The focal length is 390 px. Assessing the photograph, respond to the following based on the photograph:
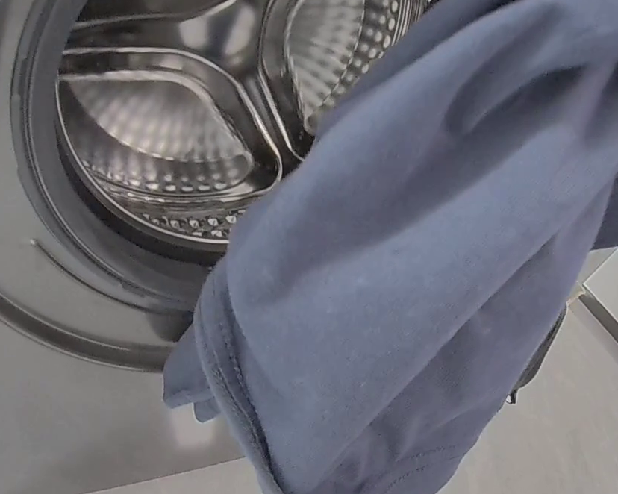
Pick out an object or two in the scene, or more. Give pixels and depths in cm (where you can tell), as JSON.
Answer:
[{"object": "steel drum", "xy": [178, 124], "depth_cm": 52.5}, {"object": "dark blue garment", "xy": [447, 228]}]

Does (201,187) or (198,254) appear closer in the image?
(198,254)

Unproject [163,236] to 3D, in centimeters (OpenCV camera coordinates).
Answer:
(-12.2, -1.3, 34.3)

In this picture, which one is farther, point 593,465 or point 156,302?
point 593,465

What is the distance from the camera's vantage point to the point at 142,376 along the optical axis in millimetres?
332

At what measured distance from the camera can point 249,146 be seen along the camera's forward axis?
0.58 metres

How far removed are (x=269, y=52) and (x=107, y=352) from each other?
1.247 feet

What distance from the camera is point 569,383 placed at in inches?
44.40

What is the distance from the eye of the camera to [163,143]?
0.53m

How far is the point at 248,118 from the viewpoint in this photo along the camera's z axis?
1.803 ft

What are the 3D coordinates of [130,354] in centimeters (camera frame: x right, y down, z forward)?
(-15.1, 7.8, 31.6)

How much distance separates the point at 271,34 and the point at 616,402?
5.710 ft

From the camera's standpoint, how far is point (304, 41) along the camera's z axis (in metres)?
0.51

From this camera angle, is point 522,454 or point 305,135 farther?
point 522,454

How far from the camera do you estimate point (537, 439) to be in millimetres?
794

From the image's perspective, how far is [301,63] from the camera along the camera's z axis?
0.53 m

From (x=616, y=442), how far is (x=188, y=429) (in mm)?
1371

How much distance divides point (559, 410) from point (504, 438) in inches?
15.08
